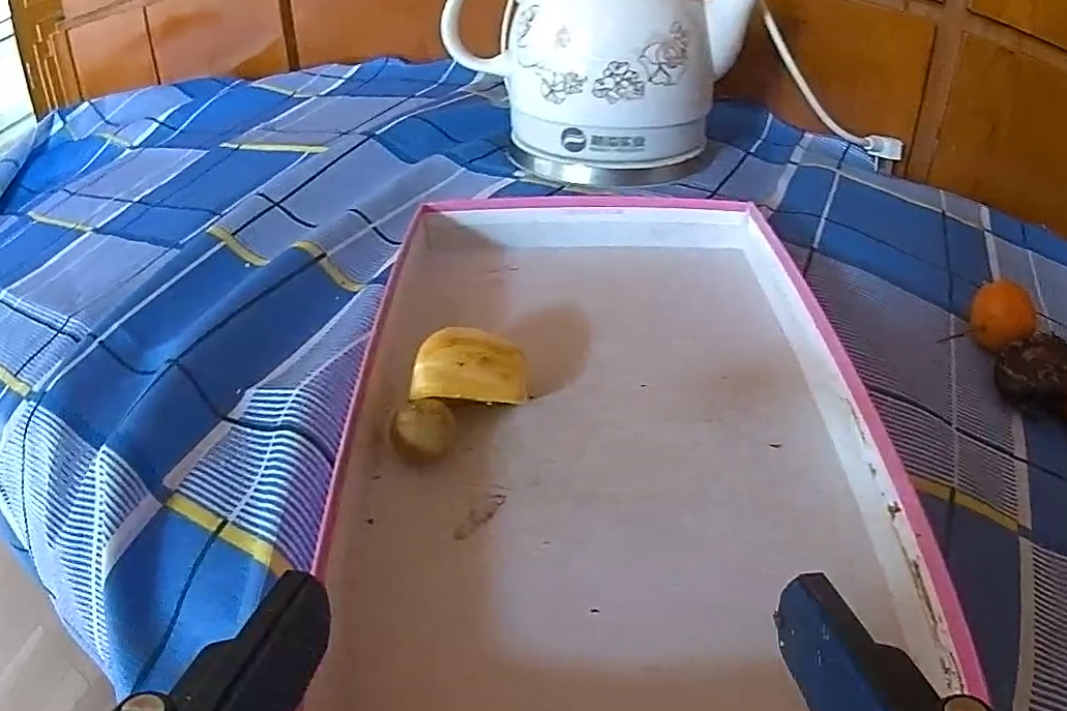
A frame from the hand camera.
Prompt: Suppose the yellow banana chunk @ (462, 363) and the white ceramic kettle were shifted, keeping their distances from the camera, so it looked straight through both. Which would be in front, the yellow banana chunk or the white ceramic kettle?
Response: the yellow banana chunk

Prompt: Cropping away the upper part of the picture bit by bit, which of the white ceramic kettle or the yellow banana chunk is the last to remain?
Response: the yellow banana chunk

